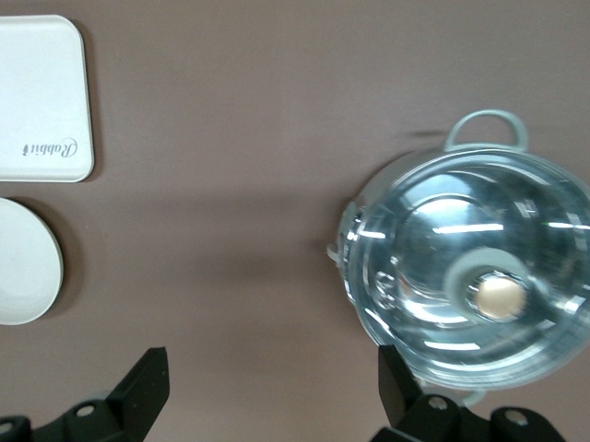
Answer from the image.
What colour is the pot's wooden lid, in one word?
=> Glass
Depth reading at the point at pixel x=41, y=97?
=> The point at pixel x=41, y=97 lies at roughly 49.6 centimetres from the camera.
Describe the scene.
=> A pot with a see-through lid and pale loop handles sits on the right of a plain brownish surface. On the left, partly out of view, are a white rounded-corner item with printed lettering and a round white item. Two black gripper fingers reach in from the bottom edge.
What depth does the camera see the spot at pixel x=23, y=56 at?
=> The distance between the lens and the spot at pixel x=23, y=56 is 48.8 centimetres.
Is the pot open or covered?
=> The pot is covered with its lid.
